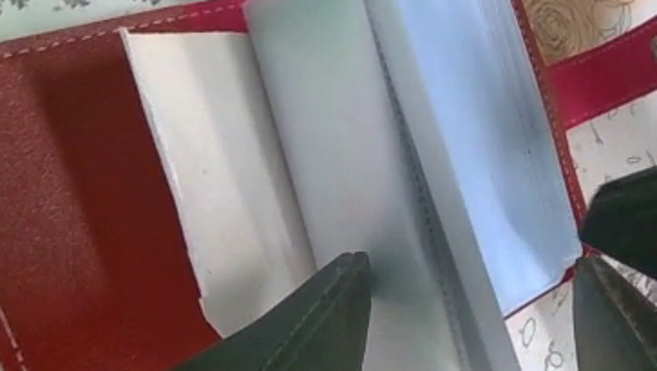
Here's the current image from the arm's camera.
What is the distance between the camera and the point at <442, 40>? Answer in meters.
Around 0.203 meters.
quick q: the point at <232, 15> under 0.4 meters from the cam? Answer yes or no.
Yes.
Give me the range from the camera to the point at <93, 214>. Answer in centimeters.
Around 17.5 centimeters.
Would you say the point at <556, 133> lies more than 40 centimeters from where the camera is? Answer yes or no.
No.
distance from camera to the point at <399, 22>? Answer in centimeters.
Around 14.9 centimeters.
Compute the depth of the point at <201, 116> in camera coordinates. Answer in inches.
Around 6.8 inches.
